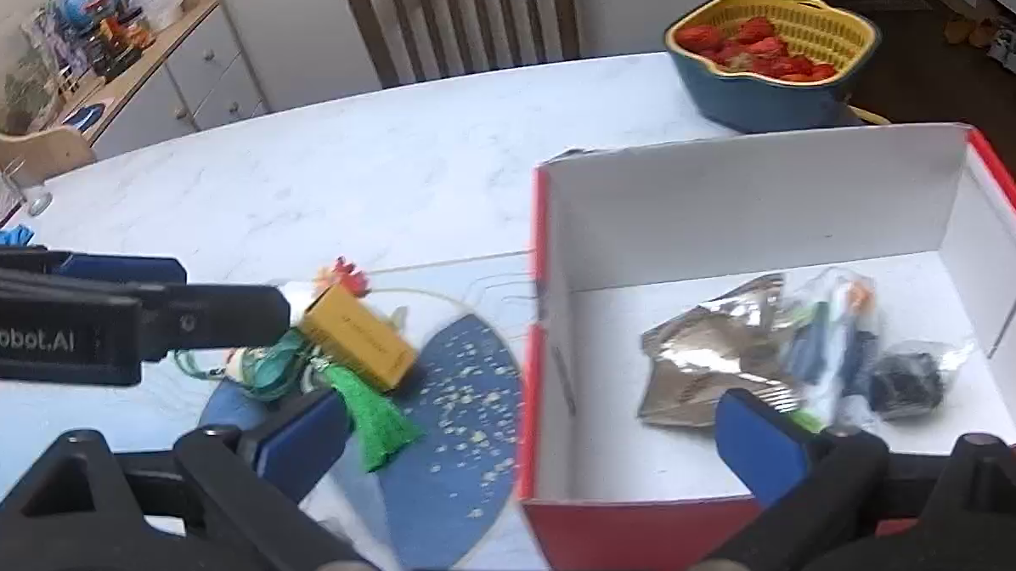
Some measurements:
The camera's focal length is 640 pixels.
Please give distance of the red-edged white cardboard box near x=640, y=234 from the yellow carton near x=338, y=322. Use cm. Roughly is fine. 20
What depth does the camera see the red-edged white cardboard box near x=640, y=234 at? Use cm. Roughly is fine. 40
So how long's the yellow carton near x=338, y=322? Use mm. 72
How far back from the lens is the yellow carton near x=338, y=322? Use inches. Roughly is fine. 15
